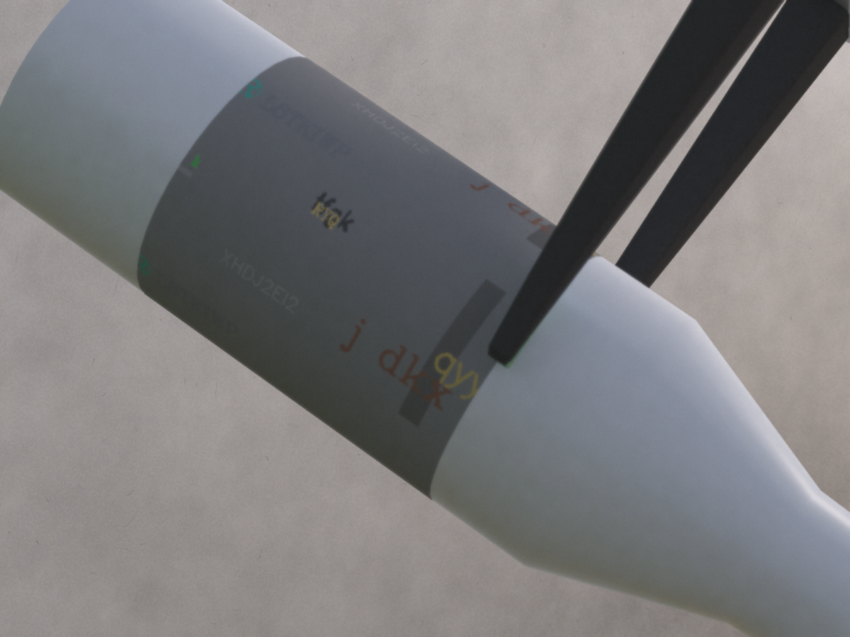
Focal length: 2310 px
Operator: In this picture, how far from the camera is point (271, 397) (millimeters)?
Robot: 797
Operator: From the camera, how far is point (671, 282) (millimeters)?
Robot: 903
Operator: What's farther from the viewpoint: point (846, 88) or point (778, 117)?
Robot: point (846, 88)
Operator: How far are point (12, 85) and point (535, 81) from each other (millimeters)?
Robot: 397
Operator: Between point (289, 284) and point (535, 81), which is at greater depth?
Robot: point (535, 81)
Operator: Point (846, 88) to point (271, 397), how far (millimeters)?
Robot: 294
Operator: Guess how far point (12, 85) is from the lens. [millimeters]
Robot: 466
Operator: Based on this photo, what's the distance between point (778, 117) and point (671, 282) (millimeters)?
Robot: 394
